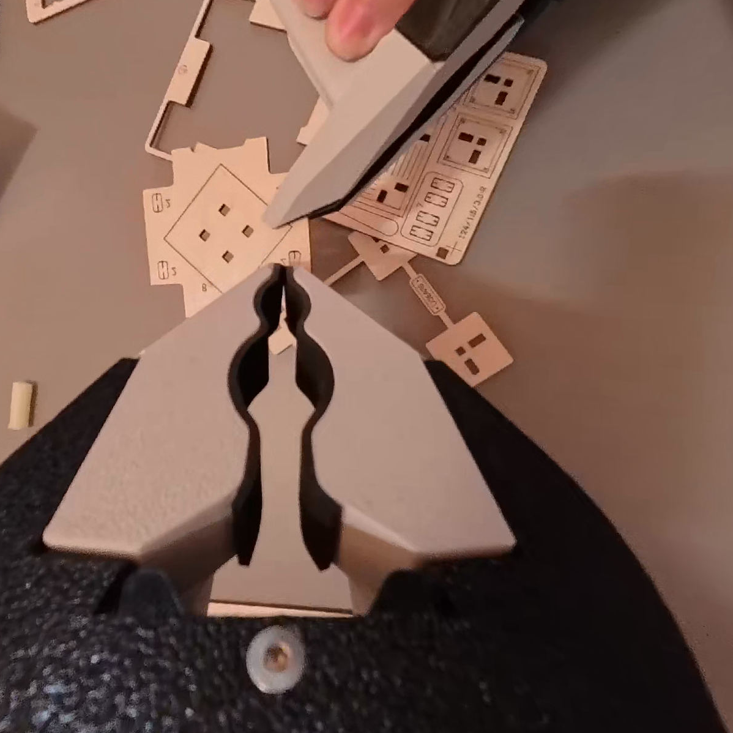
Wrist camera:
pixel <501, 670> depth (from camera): 2in
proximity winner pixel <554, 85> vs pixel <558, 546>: pixel <558, 546>
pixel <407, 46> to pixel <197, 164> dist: 6in
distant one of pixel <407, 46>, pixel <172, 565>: pixel <407, 46>
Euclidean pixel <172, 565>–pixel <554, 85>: 9in
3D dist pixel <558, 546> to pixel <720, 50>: 9in
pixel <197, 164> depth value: 9in
